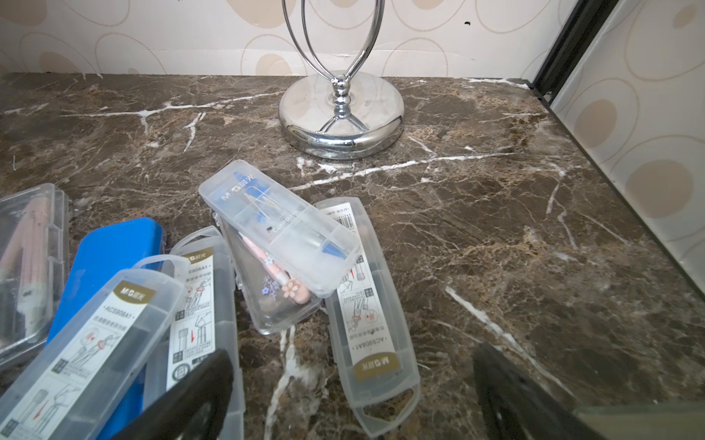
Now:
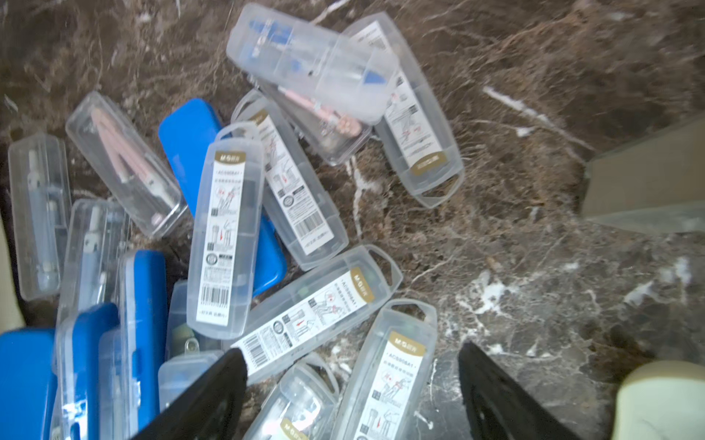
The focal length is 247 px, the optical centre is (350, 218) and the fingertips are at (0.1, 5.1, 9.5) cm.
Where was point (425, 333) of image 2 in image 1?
out of view
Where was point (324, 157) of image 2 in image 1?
[256, 320]
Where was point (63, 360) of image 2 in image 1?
out of view
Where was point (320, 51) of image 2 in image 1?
[287, 212]
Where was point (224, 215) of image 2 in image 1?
[70, 375]
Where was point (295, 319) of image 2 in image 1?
out of view
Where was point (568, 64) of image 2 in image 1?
[527, 287]
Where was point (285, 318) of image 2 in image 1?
out of view
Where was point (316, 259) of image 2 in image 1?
out of view
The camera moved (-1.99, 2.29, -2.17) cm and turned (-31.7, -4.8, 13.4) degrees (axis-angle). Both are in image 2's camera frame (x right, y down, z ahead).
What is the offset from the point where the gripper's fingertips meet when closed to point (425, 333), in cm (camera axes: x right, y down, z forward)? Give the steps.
Match in image 1: out of view, so can't triangulate
Estimated depth ≈ 16.3 cm
Right of the camera ≈ 4.9 cm
Down from the camera ≈ 7.1 cm
Offset = (right, down, depth) − fingertips = (4.9, 7.1, 16.3) − (0.1, 5.1, 9.5) = (4.8, 2.0, 6.8) cm
If I closed now, would that point be between the fingertips? no
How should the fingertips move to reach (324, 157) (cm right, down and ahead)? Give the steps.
Match in image 1: (256, 320)
Lens distortion: small, but non-square pixels can throw off triangulation
Estimated depth ≈ 19.3 cm
Right of the camera ≈ -2.1 cm
Down from the camera ≈ -4.4 cm
Offset = (right, down, depth) − fingertips = (-2.1, -4.4, 19.3) − (0.1, 5.1, 9.5) = (-2.2, -9.5, 9.8) cm
If I closed now, would that point be between the fingertips? no
